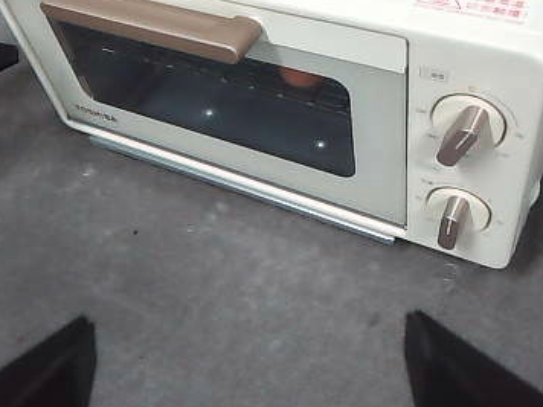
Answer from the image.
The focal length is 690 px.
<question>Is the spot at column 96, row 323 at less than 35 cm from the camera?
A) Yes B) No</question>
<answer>B</answer>
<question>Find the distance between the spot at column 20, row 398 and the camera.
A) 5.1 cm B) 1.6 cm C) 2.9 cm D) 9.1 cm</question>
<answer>D</answer>
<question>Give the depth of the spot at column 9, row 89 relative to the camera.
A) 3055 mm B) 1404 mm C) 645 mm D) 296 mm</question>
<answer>C</answer>
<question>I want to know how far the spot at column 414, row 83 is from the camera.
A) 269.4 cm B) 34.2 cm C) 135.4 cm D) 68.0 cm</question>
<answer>B</answer>
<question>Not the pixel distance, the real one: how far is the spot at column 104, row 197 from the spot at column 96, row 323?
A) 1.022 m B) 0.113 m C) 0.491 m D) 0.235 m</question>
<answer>B</answer>
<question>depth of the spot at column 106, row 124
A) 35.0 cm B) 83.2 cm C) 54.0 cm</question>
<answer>C</answer>
